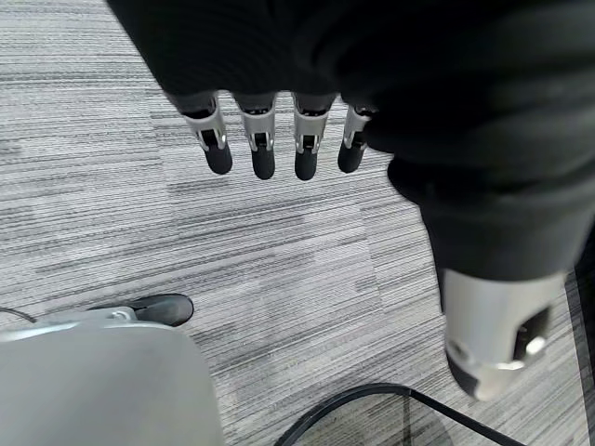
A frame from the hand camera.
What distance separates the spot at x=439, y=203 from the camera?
Seen from the camera, the spot at x=439, y=203 lies at a depth of 5.6 centimetres.
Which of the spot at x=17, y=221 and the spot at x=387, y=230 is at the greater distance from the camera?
For the spot at x=17, y=221 versus the spot at x=387, y=230, the deeper object is the spot at x=387, y=230.
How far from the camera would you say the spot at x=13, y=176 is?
The distance from the camera to the spot at x=13, y=176 is 55.6 centimetres.
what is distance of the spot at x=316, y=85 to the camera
The range from the camera to the spot at x=316, y=85 is 7.2 centimetres.
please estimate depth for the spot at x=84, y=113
The camera sees the spot at x=84, y=113 at a depth of 60.5 centimetres.
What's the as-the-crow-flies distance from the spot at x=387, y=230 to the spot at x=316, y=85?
As the crow flies, the spot at x=387, y=230 to the spot at x=316, y=85 is 82.2 centimetres.
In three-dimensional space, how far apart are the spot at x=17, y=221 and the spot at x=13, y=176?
The real-world distance between the spot at x=17, y=221 and the spot at x=13, y=176 is approximately 9.0 centimetres.
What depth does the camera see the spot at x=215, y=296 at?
The distance between the lens and the spot at x=215, y=296 is 65.0 centimetres.
